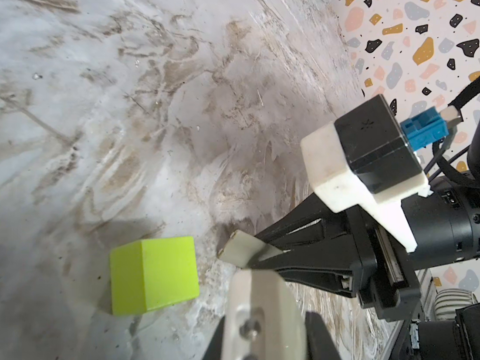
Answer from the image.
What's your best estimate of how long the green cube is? approx. 4.1 centimetres
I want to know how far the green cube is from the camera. approx. 13.5 centimetres
